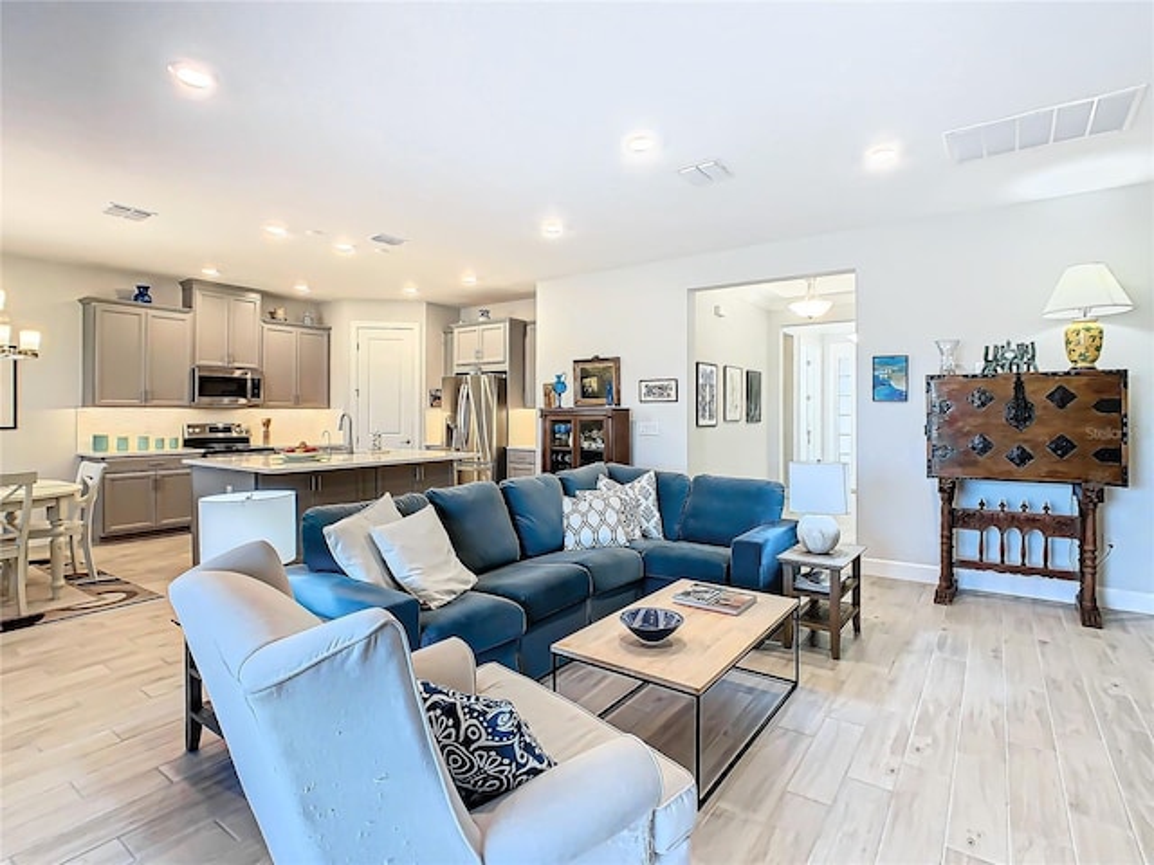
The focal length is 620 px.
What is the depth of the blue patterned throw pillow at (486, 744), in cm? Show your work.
Opposite edges: (422, 680), (484, 804)
Actual size ≈ 28.8 cm
Size in pixels = sqrt((484 - 422)^2 + (804 - 680)^2) = 139 px
Depth = focal length * actual size / size in pixels = 620 * 28.8 / 139 = 128.5 cm
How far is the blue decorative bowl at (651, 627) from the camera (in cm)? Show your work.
Opposite edges: (619, 619), (683, 619)
Actual size ≈ 25.4 cm
Size in pixels = 683 - 619 = 64 px
Depth = focal length * actual size / size in pixels = 620 * 25.4 / 64 = 246.1 cm
